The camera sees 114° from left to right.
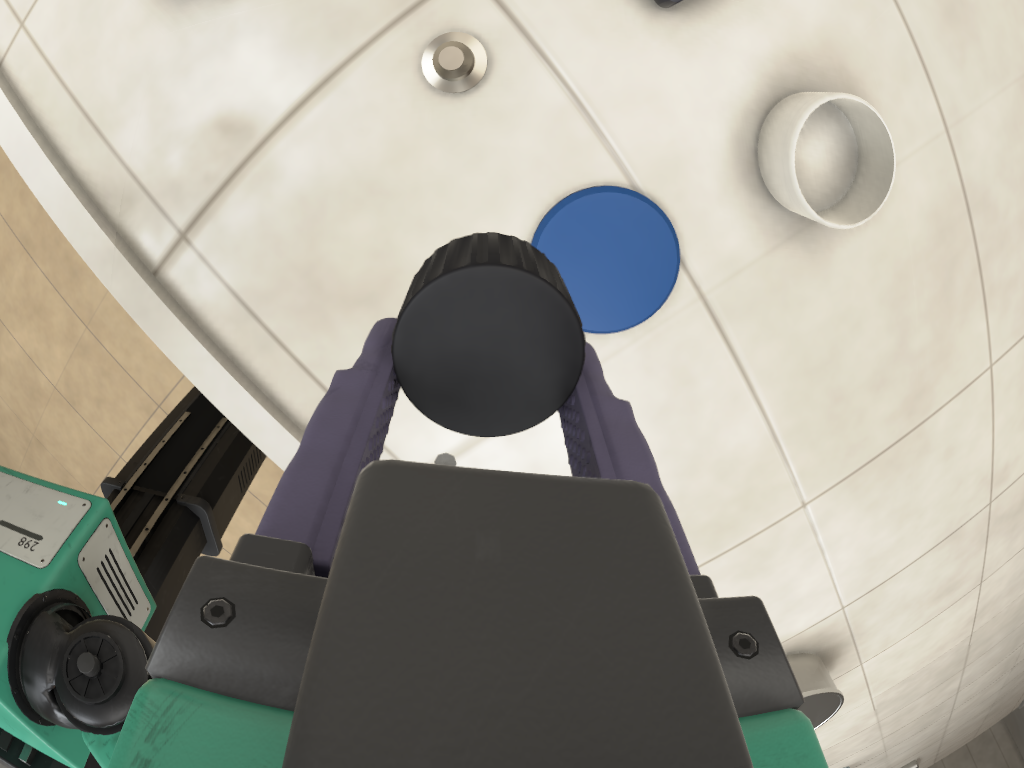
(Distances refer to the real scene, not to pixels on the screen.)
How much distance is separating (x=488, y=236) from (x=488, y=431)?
0.055 metres

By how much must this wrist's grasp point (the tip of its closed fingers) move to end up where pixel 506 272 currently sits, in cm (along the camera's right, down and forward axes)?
(0.8, -1.6, -4.7)

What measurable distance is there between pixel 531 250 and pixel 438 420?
54mm

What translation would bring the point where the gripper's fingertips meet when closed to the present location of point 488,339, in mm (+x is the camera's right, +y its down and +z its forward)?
(4, -1, -39)

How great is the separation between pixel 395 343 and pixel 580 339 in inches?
1.85

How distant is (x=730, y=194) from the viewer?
13.76 inches

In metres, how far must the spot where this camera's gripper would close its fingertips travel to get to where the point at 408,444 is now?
0.304

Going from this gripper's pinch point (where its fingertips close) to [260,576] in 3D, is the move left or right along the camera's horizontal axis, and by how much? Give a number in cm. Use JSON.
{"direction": "left", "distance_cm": 2.3}

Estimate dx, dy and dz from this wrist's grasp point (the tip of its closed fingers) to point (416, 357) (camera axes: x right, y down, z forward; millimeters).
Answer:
(-15, 4, -38)

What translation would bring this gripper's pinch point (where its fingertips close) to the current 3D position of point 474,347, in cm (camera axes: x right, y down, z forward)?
(0.0, 0.1, -3.8)

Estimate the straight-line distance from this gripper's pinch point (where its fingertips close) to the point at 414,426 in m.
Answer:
0.290

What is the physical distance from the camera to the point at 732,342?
41.0 centimetres

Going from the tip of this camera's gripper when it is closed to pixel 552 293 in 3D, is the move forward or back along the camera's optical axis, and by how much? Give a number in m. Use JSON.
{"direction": "back", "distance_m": 0.044}

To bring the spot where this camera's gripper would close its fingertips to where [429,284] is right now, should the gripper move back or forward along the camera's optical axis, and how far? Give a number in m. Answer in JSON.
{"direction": "back", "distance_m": 0.047}

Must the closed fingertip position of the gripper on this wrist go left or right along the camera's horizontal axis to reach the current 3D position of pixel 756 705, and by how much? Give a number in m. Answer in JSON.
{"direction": "right", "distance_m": 0.039}

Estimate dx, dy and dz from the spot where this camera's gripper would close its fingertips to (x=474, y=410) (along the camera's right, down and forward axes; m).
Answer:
(-0.001, 0.018, -0.029)

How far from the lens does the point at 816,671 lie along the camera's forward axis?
0.651 meters

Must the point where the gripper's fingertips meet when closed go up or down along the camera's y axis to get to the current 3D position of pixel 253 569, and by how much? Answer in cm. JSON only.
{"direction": "down", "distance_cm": 3.5}

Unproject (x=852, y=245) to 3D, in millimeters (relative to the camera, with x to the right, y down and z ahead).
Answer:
(292, -119, 366)

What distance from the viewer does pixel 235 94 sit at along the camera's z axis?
0.989ft
